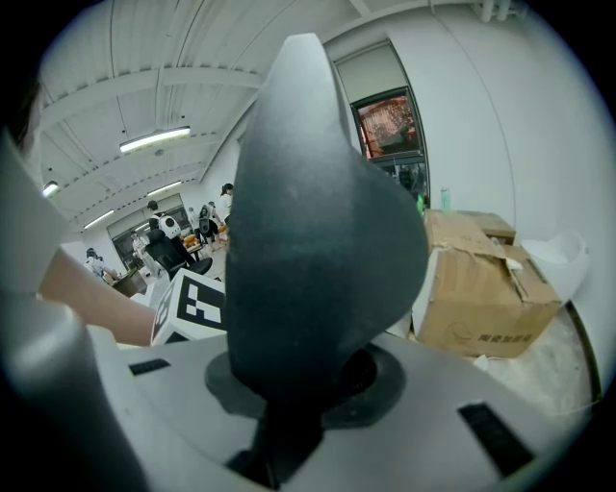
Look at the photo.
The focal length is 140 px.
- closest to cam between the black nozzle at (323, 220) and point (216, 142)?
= black nozzle at (323, 220)
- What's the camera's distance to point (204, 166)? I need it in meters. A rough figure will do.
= 3.9
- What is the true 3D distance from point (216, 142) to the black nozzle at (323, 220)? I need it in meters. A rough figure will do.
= 4.3
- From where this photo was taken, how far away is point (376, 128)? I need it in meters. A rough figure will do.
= 1.4
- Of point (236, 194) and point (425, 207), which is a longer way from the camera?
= point (425, 207)
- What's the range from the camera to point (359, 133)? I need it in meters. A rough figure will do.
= 1.5
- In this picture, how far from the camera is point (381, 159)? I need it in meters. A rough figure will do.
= 1.5
